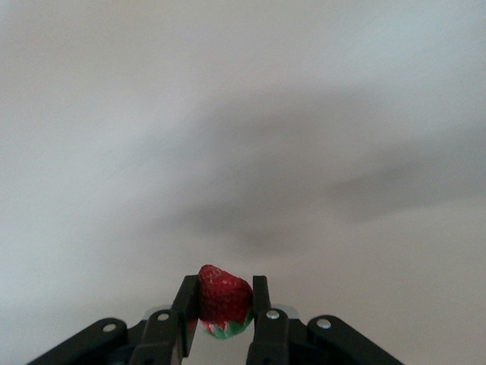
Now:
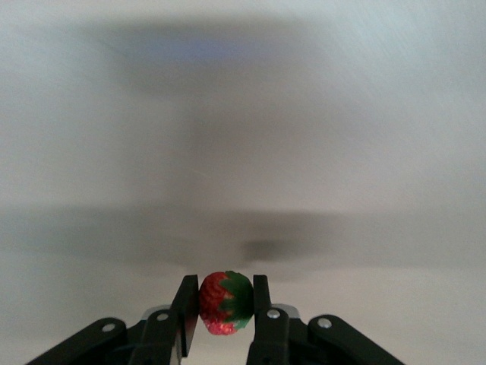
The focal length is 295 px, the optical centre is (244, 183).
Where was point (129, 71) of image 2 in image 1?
out of view
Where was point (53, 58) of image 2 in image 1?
[444, 65]
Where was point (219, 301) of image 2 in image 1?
moved
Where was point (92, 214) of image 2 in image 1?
[469, 193]
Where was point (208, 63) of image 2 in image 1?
out of view
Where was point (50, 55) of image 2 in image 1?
[442, 63]
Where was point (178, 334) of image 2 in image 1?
on the gripper
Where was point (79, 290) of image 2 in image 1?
[445, 277]
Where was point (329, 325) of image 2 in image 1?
on the gripper
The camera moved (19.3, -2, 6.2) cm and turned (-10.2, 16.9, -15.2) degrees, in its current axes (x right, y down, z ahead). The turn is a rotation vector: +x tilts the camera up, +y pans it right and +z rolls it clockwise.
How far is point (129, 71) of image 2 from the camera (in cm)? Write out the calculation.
Match in image 1: out of view, so can't triangulate
Estimated depth ≈ 14.9 cm
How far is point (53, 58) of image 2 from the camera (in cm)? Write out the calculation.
Match in image 1: (444, 65)
Lens distortion: small
Without the rotation = (444, 65) rotated by (10.2, -16.9, 15.2) degrees = (372, 66)
Shift in x = 372 − 53 = 319 px
Pixels from centre = 372 − 244 = 128 px
Depth = (focal length × move right − pixels from centre × move ahead) ÷ shift = (295 × 19.3 − 128 × 6.2) ÷ 319 = (5693.5 − 793.6) ÷ 319 = 4899.9 ÷ 319 = 15.4 cm
